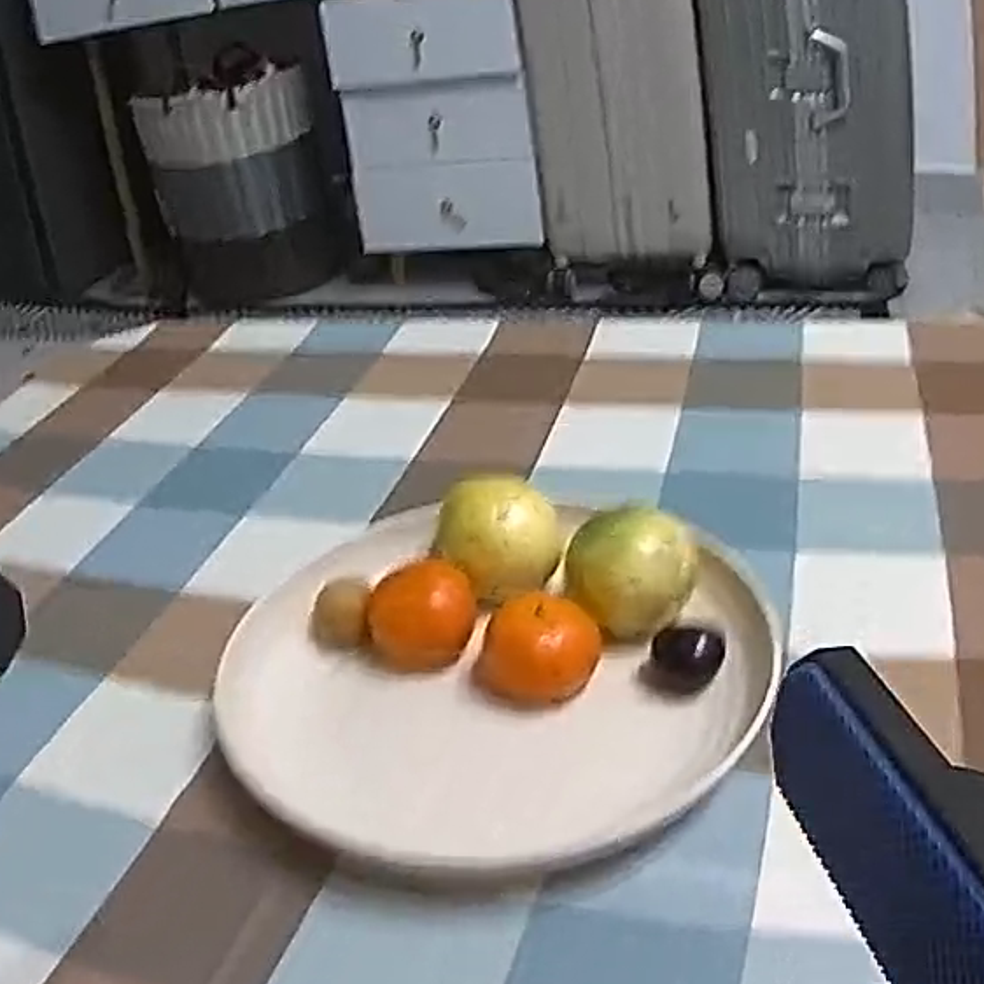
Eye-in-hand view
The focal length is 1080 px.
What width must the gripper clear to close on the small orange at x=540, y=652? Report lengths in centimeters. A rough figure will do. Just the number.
4
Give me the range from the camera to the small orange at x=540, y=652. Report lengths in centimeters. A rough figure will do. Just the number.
36
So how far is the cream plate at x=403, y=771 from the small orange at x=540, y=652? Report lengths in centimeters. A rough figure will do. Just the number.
6
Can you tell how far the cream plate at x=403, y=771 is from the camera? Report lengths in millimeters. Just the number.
348
